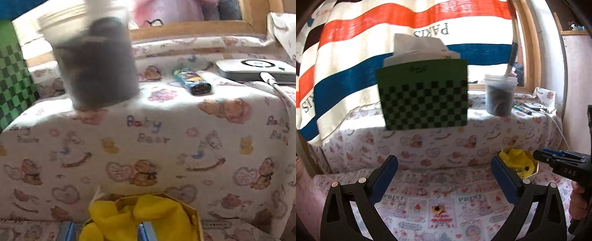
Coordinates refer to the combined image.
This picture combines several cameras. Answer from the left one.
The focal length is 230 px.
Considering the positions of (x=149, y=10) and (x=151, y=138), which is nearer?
(x=151, y=138)

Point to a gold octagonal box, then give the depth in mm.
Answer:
(198,234), 182 mm

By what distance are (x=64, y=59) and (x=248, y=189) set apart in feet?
0.754

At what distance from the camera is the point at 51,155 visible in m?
0.222

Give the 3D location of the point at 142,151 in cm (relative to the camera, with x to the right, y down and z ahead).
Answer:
(-0.5, 2.9, 21.0)

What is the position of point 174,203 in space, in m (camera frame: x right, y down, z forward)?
(0.028, 0.080, 0.213)

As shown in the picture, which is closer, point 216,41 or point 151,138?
point 151,138

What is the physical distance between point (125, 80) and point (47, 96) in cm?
15.1

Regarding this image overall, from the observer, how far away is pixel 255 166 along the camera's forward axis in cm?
21.0

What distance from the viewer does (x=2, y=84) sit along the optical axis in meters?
0.225

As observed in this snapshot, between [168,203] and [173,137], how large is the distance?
0.221ft

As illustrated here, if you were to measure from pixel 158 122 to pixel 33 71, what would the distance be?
215 mm

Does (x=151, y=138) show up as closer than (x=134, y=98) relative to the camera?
Yes

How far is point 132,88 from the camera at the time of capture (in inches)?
9.02

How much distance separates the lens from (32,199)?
252 mm

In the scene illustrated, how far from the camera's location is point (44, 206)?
0.254 metres

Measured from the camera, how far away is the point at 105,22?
0.618ft

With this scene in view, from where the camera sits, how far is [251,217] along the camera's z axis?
0.241 m
